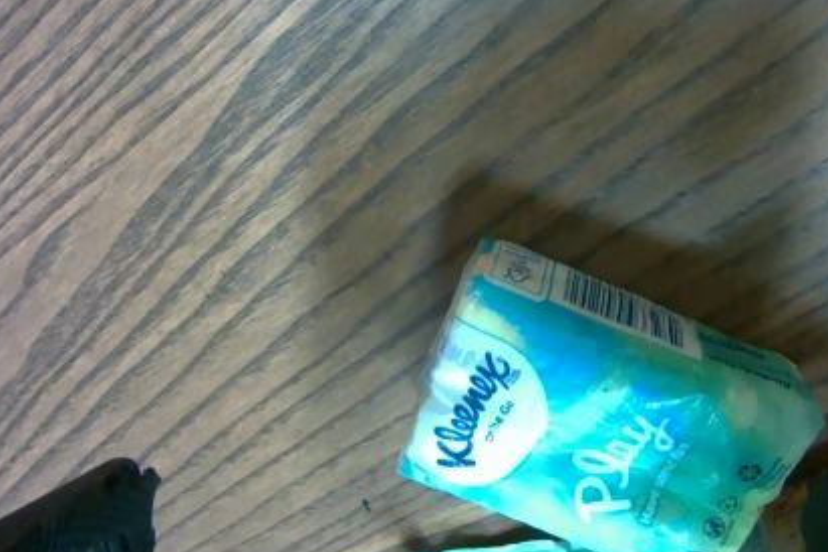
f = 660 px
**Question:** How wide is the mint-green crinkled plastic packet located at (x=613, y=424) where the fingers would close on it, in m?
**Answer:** 0.074m, roughly.

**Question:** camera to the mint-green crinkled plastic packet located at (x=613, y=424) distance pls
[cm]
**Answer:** It's about 12.7cm away.

